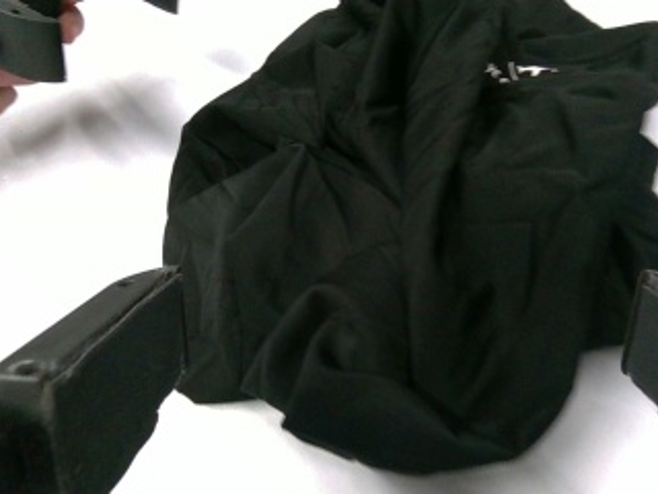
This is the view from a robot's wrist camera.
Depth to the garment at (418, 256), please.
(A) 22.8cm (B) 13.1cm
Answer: B
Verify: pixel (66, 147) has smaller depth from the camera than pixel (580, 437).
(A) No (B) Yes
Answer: A
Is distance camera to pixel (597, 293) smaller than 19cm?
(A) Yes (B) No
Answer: A
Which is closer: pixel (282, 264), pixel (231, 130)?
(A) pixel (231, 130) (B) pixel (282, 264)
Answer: B
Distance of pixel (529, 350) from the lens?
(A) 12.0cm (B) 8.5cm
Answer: A
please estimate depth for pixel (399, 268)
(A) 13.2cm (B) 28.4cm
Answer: A
